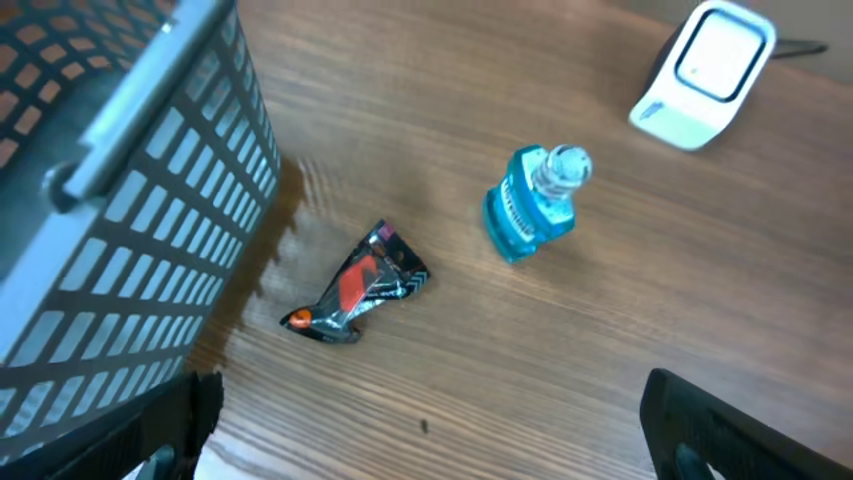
Q: how much left or right till im lined up with the crumpled black-and-red packet
Use cm. Round it.
A: left 7
Q: What is the lateral distance, with direction, from the gripper tips to the blue bottle? Use cm. Round it.
A: right 8
Q: How far in the gripper's pointing direction does the blue bottle lie beyond the fingertips? Use cm. Round it. Just the number.
A: 25
